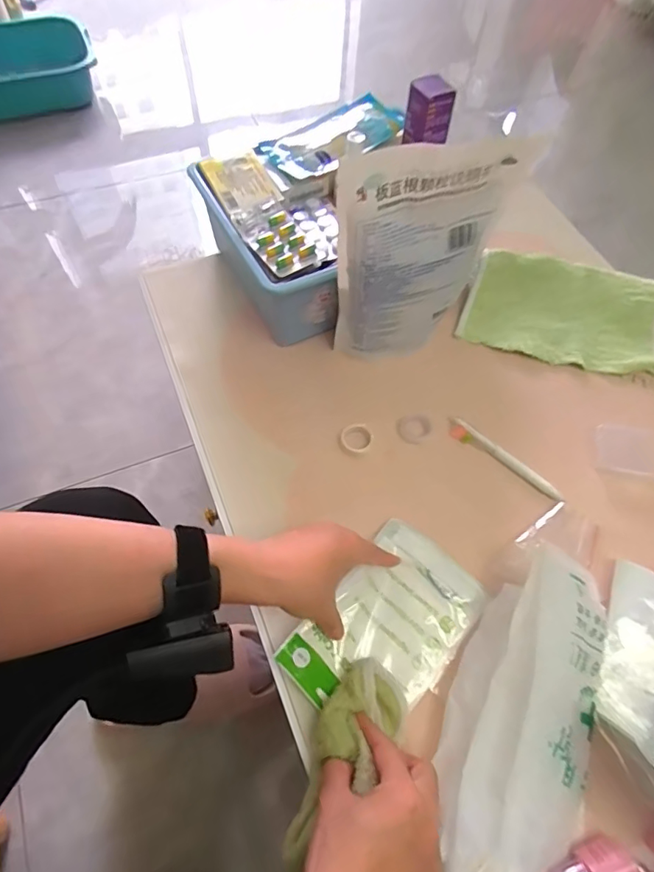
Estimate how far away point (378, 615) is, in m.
0.416
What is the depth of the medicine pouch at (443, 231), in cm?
49.6
